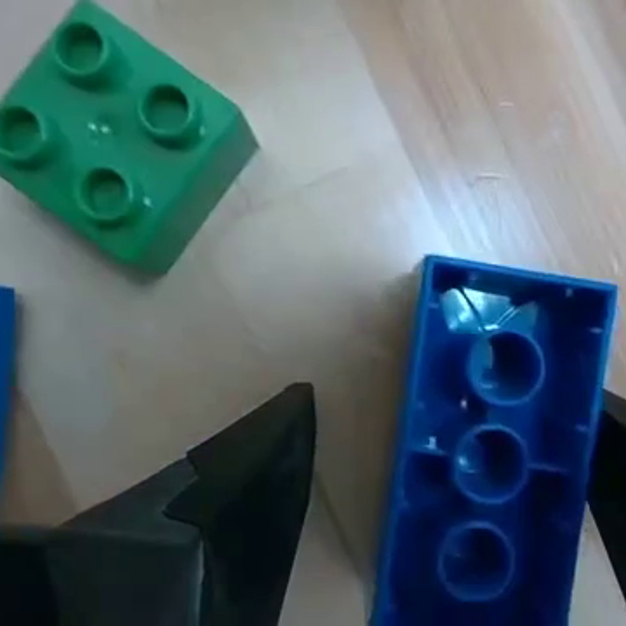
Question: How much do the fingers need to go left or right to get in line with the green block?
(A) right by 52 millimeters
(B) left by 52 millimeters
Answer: (B) left by 52 millimeters

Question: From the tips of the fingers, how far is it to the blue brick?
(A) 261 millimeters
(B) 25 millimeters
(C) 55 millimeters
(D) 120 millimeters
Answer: (B) 25 millimeters

